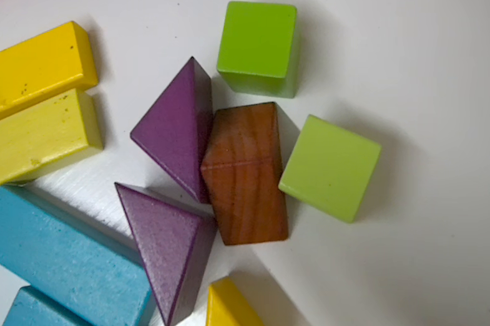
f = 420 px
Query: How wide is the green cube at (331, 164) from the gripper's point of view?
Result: Around 3.0 cm, I'd say.
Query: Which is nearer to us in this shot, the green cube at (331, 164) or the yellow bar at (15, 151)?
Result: Looks like the green cube.
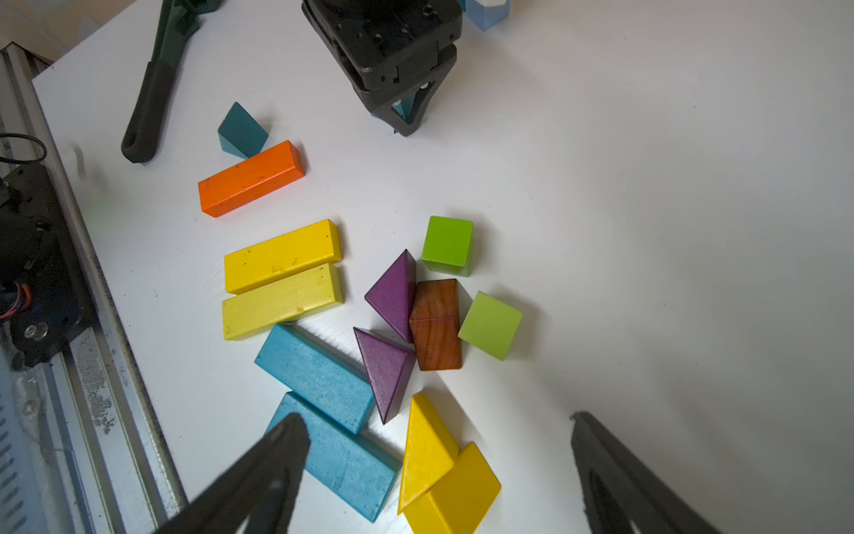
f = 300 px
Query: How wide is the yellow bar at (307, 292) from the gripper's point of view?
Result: Around 2.9 cm, I'd say.
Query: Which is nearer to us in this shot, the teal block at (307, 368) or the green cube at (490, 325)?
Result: Looks like the green cube.
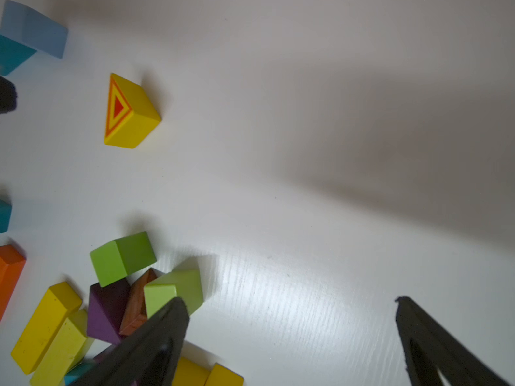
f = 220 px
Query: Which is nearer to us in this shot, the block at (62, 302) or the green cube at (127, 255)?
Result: Looks like the green cube.
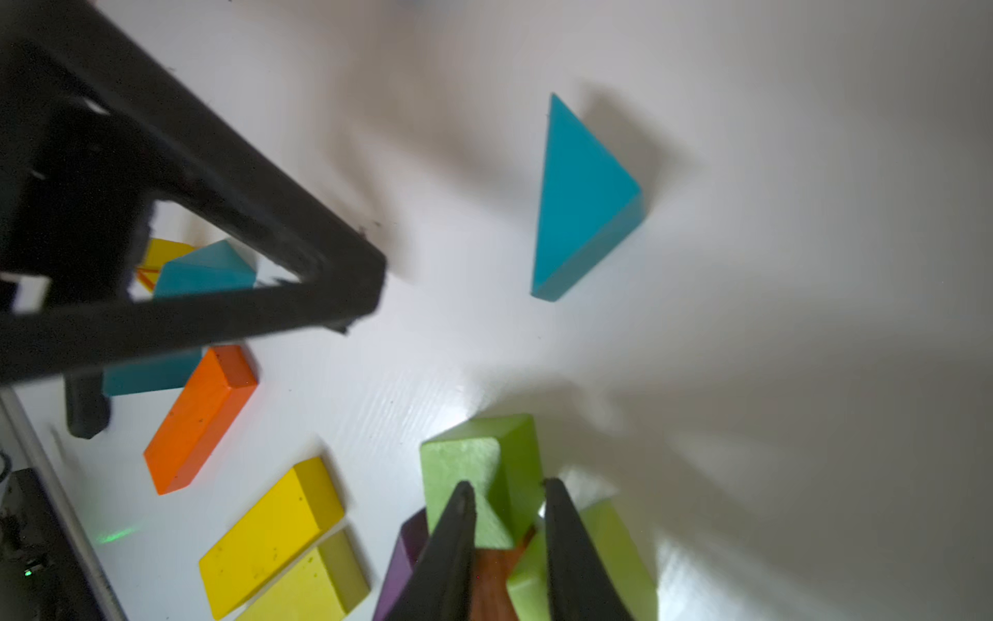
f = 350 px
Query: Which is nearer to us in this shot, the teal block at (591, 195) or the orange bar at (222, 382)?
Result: Looks like the teal block.
